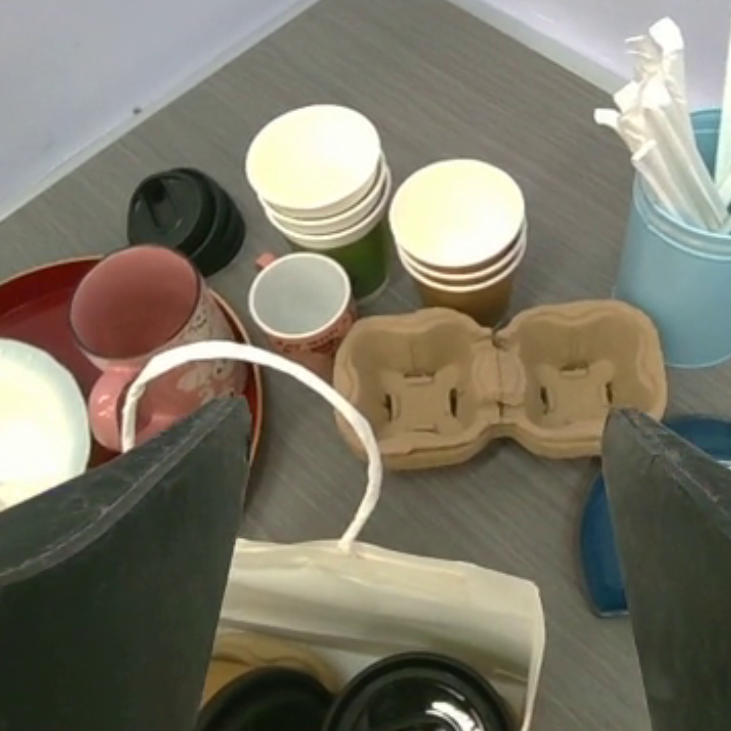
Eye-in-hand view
The black lid at (418,729) within 20 centimeters of the fingers' ends? Answer in JSON.
=> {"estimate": false}
How far do the fingertips need to slide left or right to match up with the kraft paper bag at (359,603) in centimeters? Answer in JSON. Positive means right.
=> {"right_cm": -3.0}
Would a 8.4 centimeters advance of the TCP along its approach vector fall short of the kraft paper bag at (359,603)? Answer in JSON.
=> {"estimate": false}
